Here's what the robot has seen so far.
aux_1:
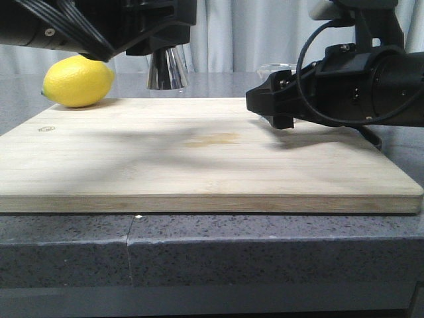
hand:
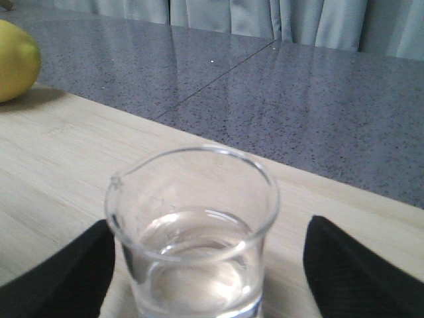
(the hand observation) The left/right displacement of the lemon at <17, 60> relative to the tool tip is 14.6 centimetres to the left.
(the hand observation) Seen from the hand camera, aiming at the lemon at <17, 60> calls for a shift up.
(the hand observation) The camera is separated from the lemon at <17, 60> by 24.5 centimetres.
